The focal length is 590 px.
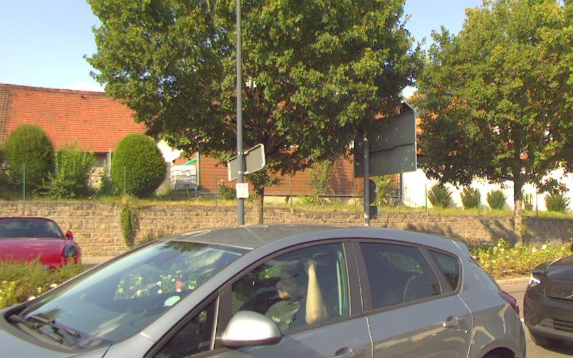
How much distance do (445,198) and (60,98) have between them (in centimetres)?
2808

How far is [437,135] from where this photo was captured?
68.4 ft

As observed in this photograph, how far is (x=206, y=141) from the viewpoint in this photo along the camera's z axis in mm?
15728

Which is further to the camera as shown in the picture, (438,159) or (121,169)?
(121,169)

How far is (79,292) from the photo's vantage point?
3533mm

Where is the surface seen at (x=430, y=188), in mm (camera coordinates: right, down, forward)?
(7375, 462, 29902)

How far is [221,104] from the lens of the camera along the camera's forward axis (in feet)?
42.1

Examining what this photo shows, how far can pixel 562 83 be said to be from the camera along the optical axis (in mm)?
17314

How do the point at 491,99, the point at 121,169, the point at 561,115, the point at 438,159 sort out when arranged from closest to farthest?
1. the point at 491,99
2. the point at 561,115
3. the point at 438,159
4. the point at 121,169

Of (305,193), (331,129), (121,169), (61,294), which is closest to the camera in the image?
(61,294)

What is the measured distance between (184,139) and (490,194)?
22174mm

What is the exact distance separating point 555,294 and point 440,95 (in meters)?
12.6

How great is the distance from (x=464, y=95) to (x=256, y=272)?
15.4m

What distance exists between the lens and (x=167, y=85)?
12.4 meters

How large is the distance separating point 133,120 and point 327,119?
4.67 meters

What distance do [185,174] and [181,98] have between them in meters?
13.6

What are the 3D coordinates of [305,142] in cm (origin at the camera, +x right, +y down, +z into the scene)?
(46, -81, 1393)

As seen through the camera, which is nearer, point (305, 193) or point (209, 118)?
point (209, 118)

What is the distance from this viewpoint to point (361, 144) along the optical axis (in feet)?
52.1

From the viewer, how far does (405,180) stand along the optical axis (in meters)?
29.9

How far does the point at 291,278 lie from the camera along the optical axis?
3234mm

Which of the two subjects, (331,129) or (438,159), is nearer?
(331,129)

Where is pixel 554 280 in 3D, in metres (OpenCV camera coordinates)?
(2.96, 1.08, 6.34)
